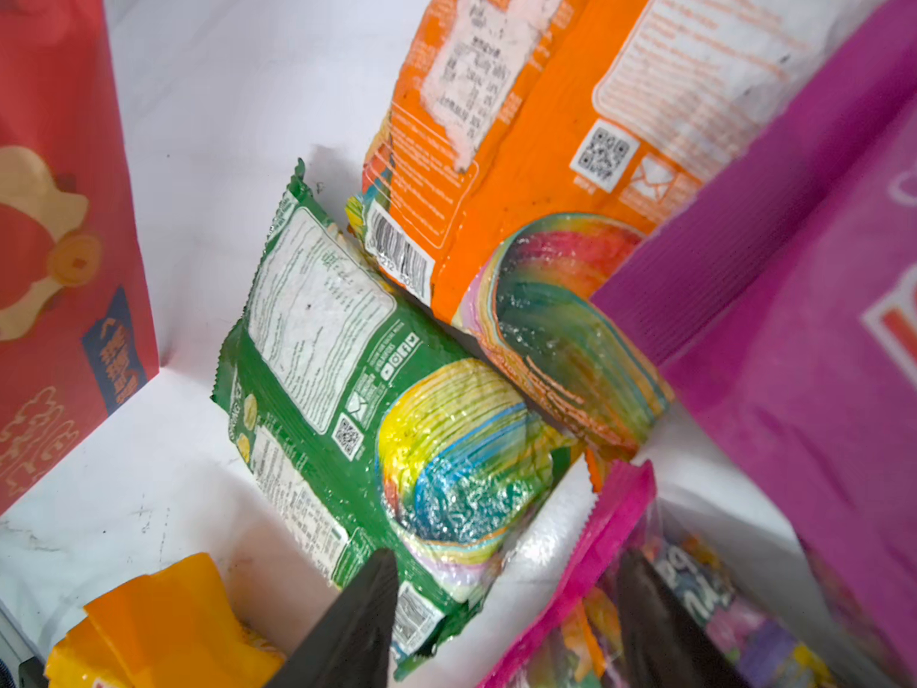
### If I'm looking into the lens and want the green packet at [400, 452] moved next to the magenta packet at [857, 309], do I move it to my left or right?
left

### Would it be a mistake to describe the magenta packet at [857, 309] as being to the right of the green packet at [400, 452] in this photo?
no

